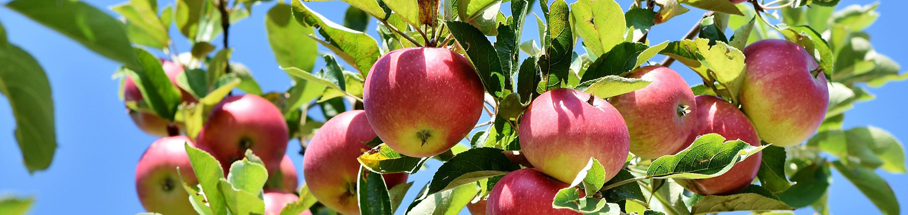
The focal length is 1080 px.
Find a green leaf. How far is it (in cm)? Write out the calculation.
Position in the image: (703, 158)
Edges: (646, 172), (768, 145)
Apparent span = √((768 − 646)² + (172 − 145)²) = 125 px
True span ≈ 7.3 cm
Depth = focal length × true span / apparent span = 1080 × 7.3 / 125 = 63.1 cm
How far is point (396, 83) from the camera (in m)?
0.643
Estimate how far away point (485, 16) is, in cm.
71.2
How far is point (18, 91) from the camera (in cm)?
47.8
